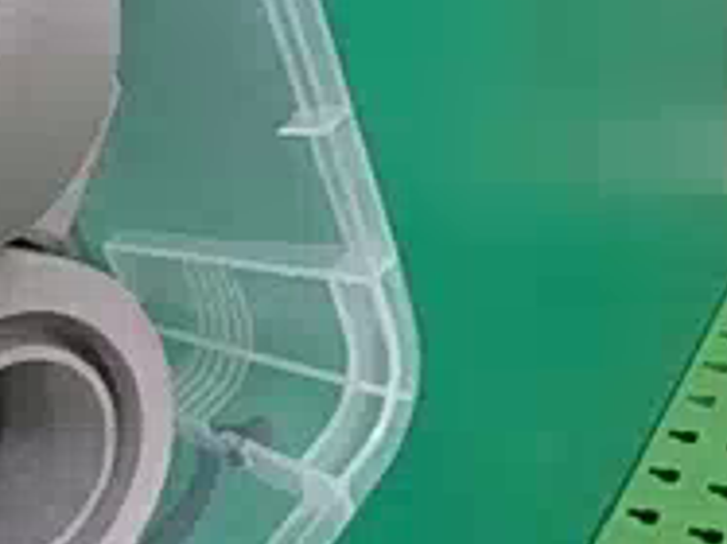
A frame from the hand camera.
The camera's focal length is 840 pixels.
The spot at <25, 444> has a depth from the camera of 0.232 m.
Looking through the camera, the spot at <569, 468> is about 0.701 m away.
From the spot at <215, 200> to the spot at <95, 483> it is 0.090 m.
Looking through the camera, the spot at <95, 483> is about 0.216 m away.
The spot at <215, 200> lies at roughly 0.255 m from the camera.
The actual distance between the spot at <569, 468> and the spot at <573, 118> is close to 0.275 m.
